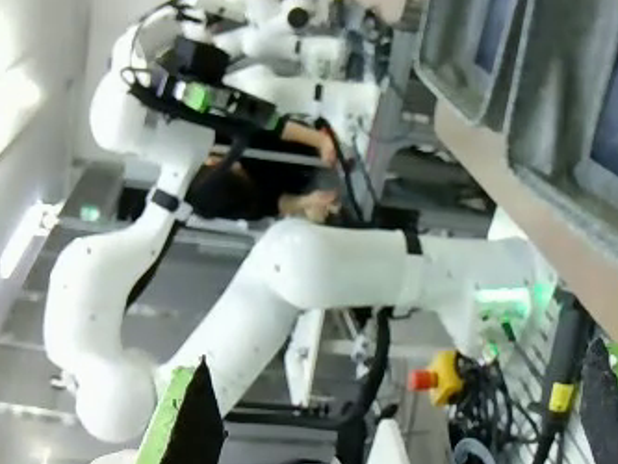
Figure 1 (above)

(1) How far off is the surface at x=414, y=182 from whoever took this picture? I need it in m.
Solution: 2.25 m
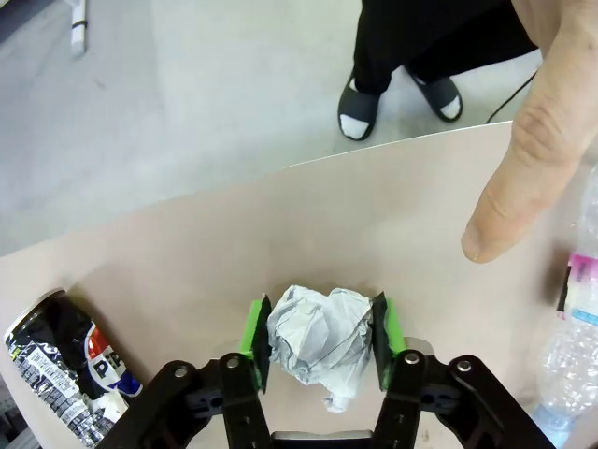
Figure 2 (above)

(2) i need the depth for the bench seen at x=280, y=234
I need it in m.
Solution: 0.16 m
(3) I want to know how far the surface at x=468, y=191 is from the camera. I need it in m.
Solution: 0.15 m
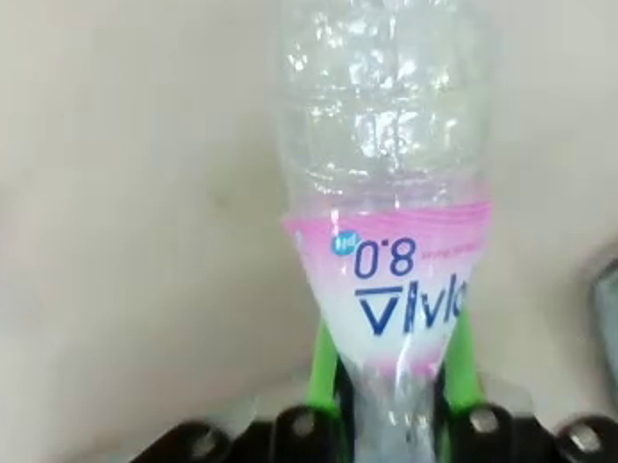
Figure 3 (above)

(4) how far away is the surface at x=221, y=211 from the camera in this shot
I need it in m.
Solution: 0.30 m
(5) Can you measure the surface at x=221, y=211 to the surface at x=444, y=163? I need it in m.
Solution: 0.20 m
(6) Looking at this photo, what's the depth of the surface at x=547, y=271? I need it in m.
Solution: 0.30 m
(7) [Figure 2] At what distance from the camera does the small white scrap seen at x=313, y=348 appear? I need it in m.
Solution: 0.13 m
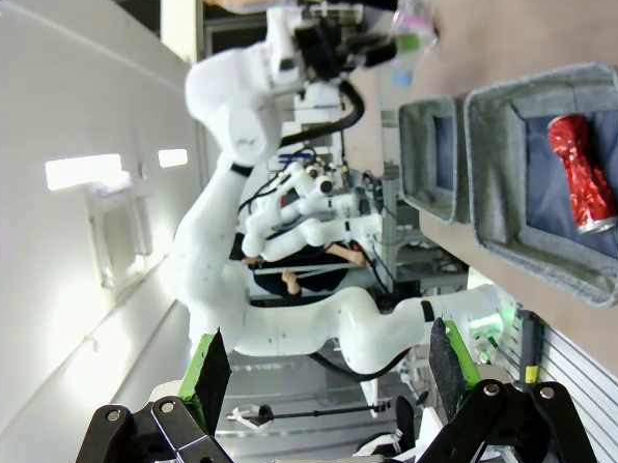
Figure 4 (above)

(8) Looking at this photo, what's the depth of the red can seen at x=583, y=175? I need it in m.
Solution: 0.32 m
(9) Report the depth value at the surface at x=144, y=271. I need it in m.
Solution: 3.40 m
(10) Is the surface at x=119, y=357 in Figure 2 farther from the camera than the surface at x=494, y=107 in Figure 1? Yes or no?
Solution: No
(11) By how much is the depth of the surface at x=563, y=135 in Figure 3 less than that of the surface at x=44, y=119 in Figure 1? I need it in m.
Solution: 4.66 m
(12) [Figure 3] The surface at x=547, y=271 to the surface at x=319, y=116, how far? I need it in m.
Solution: 0.22 m
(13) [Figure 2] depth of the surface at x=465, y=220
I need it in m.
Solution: 0.15 m
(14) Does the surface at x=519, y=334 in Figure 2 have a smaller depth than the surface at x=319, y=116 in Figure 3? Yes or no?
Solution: No
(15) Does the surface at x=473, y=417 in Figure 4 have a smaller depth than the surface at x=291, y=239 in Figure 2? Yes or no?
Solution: Yes
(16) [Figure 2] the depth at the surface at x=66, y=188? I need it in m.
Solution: 1.06 m
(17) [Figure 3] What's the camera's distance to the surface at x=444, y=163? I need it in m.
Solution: 0.12 m
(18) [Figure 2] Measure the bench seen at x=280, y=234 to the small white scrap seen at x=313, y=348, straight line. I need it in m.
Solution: 0.05 m
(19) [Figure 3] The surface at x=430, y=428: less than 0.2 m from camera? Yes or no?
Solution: Yes
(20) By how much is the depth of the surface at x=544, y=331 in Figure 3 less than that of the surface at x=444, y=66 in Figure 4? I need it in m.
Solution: 0.41 m
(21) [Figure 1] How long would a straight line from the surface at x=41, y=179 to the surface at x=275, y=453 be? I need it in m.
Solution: 2.84 m
